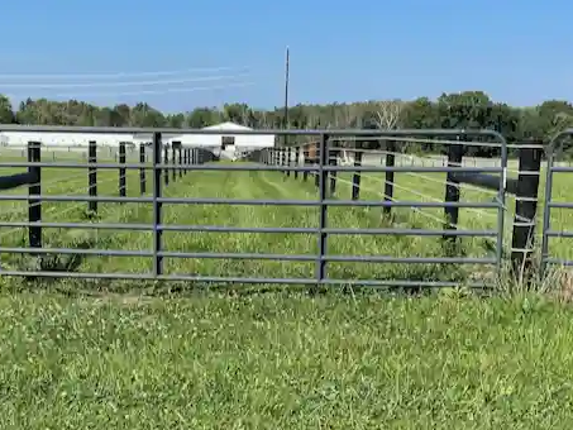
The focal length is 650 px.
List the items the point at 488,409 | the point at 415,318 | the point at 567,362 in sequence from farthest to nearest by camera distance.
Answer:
the point at 415,318 → the point at 567,362 → the point at 488,409

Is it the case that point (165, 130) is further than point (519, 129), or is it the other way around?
point (519, 129)

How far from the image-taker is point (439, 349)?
14.4 ft

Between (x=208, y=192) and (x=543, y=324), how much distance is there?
1231 centimetres

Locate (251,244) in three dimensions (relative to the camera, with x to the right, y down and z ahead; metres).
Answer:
(-0.42, 0.35, 7.59)

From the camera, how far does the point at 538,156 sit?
5.77m

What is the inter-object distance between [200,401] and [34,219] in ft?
14.4

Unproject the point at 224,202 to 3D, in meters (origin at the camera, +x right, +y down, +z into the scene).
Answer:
(-0.54, -0.10, 5.65)

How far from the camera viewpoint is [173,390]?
3.60m

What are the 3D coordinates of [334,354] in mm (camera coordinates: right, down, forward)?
(302, 895, 4231)

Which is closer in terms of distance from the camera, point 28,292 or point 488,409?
point 488,409

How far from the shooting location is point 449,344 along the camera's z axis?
4529 mm

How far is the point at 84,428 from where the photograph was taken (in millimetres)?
3150

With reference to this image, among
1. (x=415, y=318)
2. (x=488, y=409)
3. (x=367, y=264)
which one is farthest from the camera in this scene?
(x=367, y=264)

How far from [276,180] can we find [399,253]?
1746 cm

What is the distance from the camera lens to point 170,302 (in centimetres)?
539

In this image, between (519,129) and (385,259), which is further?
(519,129)

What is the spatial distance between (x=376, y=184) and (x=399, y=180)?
2786 mm

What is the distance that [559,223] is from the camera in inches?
417

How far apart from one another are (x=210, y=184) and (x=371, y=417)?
18142mm

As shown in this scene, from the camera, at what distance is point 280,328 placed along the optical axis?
15.6 feet

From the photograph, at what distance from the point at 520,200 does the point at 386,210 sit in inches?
189

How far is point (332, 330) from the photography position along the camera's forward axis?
185 inches
